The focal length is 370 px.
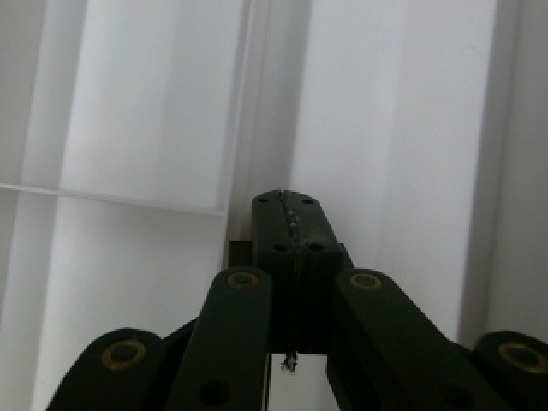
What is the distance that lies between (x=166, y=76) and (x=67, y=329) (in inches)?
4.76

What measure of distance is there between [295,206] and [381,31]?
3.86 inches

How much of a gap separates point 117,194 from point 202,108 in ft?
0.175

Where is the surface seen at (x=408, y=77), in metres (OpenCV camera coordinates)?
(0.057, -0.055, 0.162)

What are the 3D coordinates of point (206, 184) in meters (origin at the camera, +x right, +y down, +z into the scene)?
(-0.030, -0.009, 0.159)

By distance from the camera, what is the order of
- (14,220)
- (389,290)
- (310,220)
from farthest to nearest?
(14,220), (310,220), (389,290)

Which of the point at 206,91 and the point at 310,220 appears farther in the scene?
the point at 206,91

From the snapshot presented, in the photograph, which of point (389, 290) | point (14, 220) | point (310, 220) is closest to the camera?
point (389, 290)

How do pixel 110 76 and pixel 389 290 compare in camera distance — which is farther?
pixel 110 76

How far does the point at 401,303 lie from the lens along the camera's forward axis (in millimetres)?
69

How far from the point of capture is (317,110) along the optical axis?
0.162 metres

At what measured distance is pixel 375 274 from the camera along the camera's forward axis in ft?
0.258

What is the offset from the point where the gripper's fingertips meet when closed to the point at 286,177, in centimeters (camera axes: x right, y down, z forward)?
(0.2, -1.9, 4.9)

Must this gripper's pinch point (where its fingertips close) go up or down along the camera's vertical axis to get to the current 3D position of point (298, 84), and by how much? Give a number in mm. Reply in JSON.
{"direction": "up", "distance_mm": 59}

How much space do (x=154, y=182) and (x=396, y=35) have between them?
4.81 inches

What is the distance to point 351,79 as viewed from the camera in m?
0.162

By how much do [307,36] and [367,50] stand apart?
0.027 metres

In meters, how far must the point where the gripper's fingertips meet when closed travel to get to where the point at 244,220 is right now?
0.051

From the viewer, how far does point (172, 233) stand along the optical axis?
0.160 m

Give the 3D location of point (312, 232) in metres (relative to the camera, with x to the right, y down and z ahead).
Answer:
(0.009, 0.007, 0.093)

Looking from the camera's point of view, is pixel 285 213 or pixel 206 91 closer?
pixel 285 213

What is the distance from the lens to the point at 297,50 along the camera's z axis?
0.162 metres

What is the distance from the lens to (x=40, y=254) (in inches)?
6.22

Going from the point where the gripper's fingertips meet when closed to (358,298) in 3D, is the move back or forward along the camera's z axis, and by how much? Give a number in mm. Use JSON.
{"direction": "back", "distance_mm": 43}

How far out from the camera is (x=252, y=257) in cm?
9.4

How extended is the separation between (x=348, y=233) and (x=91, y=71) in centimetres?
13.4

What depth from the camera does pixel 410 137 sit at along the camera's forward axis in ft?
0.530
